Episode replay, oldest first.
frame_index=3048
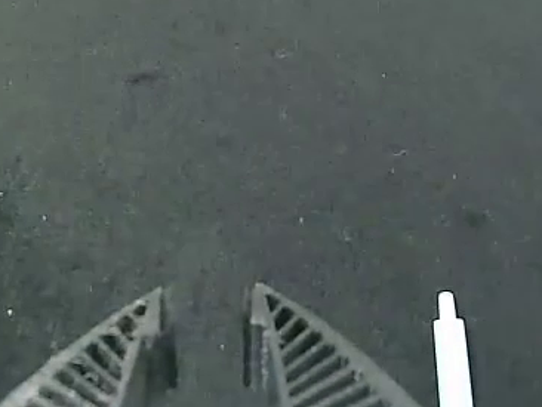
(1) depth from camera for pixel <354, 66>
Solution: 33.7 cm.
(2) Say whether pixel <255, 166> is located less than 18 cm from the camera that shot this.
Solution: No.
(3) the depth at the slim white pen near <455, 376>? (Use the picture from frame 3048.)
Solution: 23.3 cm.
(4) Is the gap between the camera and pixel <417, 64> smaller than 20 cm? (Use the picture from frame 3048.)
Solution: No.
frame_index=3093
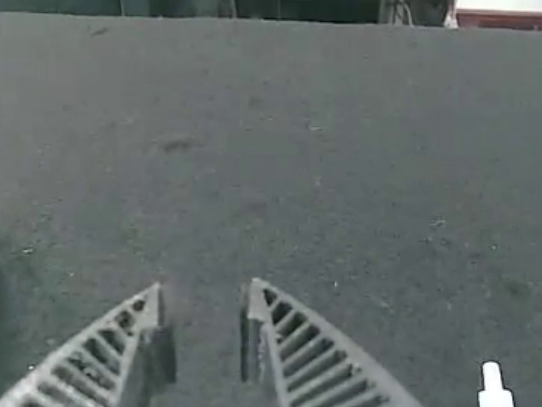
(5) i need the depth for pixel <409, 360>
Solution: 25.1 cm.
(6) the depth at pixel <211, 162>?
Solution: 33.5 cm.
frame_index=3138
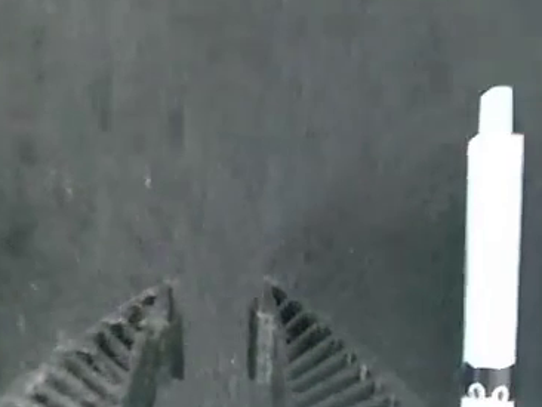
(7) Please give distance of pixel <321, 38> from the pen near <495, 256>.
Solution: 6.7 cm.
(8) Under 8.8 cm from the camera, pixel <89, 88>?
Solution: No.
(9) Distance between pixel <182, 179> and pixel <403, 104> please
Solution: 5.8 cm.
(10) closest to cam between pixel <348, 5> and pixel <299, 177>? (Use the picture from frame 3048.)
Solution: Pixel <299, 177>.
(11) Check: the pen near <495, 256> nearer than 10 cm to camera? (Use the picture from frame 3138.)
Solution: No.
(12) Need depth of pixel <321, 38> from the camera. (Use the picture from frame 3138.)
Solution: 17.0 cm.
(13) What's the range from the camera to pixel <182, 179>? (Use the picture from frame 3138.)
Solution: 16.7 cm.
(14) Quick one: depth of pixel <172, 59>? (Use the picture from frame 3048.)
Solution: 34.6 cm.
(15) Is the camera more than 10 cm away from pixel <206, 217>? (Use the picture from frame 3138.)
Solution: Yes.
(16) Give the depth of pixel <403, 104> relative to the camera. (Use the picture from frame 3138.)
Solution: 16.8 cm.
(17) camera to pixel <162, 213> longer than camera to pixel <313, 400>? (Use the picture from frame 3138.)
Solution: Yes.
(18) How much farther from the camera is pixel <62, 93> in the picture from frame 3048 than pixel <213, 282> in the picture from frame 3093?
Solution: 5.4 cm.
